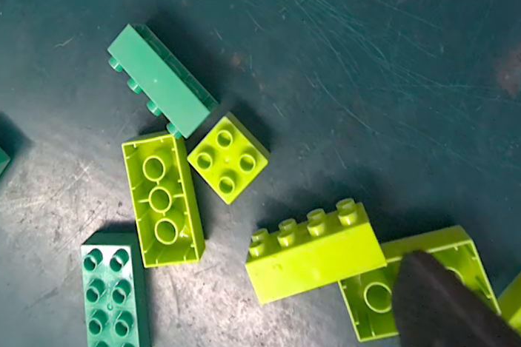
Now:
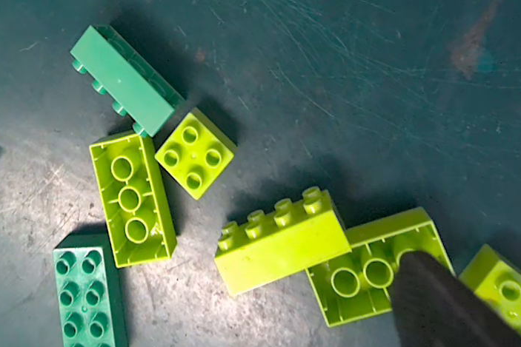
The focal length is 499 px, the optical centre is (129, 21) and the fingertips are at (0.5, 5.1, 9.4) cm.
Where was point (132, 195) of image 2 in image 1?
[162, 196]
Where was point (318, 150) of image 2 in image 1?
[353, 162]
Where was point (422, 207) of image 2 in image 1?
[460, 226]
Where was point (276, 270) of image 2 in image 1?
[308, 280]
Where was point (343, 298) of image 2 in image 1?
[376, 313]
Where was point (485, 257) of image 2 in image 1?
out of view
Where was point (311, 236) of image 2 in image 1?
[344, 248]
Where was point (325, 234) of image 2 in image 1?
[359, 247]
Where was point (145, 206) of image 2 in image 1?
[175, 207]
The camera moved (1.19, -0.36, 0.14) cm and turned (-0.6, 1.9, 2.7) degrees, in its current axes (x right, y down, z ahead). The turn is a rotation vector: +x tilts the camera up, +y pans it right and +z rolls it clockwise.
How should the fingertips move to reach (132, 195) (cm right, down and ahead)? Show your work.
Match in image 1: (162, 196)
Lens distortion: small
Without the rotation = (162, 196) rotated by (0.6, -1.9, -2.7) degrees = (153, 188)
Disparity in x = 153 - 132 = 21 px
Pixels from centre = 153 - 129 = 24 px
Depth = (focal length × move right - pixels from centre × move ahead) / disparity = (499 × 1.19 - 24 × 0.14) / 21 = (593.81 - 3.36) / 21 = 590.45 / 21 = 28.1 cm
Right of the camera ≈ 0.1 cm
Down from the camera ≈ 9.2 cm
From the fingertips = (right, down, depth) - fingertips = (0.1, 9.2, 28.1) - (0.5, 5.1, 9.4) = (-0.4, 4.1, 18.7) cm
Would closing now pinch that exact spot? no
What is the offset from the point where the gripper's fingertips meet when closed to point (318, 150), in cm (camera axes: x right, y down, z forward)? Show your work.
Match in image 1: (353, 162)
Lens distortion: small
Without the rotation = (353, 162) rotated by (0.6, -1.9, -2.7) degrees = (339, 144)
Disparity in x = 339 - 318 = 21 px
Pixels from centre = 339 - 129 = 210 px
Depth = (focal length × move right - pixels from centre × move ahead) / disparity = (499 × 1.19 - 210 × 0.14) / 21 = (593.81 - 29.4) / 21 = 564.41 / 21 = 26.9 cm
Right of the camera ≈ 10.2 cm
Down from the camera ≈ 6.5 cm
From the fingertips = (right, down, depth) - fingertips = (10.2, 6.5, 26.9) - (0.5, 5.1, 9.4) = (9.7, 1.4, 17.5) cm
Would closing now pinch that exact spot? no
